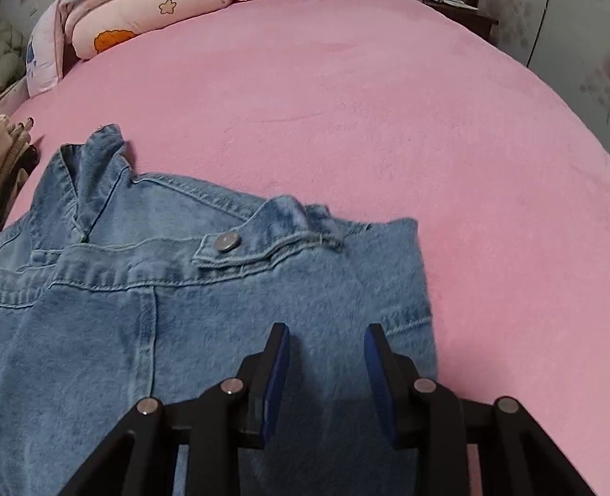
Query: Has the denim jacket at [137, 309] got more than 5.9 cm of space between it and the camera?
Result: Yes.
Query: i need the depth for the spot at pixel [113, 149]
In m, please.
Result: Roughly 0.222 m.
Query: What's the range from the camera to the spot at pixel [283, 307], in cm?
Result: Roughly 14.2 cm.
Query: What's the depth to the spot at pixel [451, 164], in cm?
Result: Roughly 21.5 cm.
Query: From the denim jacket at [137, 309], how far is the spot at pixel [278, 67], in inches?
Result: Roughly 13.9 in.
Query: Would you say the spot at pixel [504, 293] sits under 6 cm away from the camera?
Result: No.
